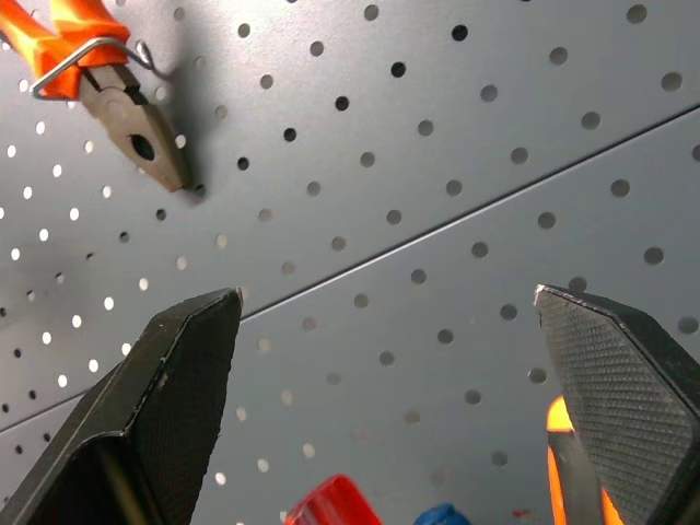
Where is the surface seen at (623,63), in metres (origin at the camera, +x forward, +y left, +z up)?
(0.166, -0.107, 0.078)

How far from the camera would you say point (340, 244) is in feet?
0.684

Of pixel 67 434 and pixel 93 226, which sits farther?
pixel 93 226

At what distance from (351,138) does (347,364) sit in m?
0.109

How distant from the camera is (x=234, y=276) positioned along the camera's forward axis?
8.99 inches

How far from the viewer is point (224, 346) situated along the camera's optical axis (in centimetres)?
9.1

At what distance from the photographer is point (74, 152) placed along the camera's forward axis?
10.22 inches

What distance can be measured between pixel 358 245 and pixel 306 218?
1.17 inches

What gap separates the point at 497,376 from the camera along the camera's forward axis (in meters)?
0.188

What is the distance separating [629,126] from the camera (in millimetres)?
167

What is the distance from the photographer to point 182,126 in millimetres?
234

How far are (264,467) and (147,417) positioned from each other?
18.9 centimetres

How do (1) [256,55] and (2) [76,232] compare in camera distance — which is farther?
(2) [76,232]

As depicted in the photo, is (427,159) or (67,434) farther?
(427,159)

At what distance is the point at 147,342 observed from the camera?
7.1 centimetres

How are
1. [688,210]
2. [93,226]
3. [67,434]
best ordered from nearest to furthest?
[67,434] → [688,210] → [93,226]

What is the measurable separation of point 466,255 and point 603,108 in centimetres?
7.9

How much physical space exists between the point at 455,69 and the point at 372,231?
0.080 m

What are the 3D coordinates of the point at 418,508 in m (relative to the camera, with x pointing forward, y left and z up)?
(0.202, -0.033, -0.115)

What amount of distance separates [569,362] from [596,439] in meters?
0.016

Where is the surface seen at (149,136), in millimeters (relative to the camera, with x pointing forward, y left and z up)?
(221, 103, 66)

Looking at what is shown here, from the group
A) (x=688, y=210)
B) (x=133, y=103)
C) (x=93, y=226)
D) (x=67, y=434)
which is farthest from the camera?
(x=93, y=226)

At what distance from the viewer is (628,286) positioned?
17.0cm
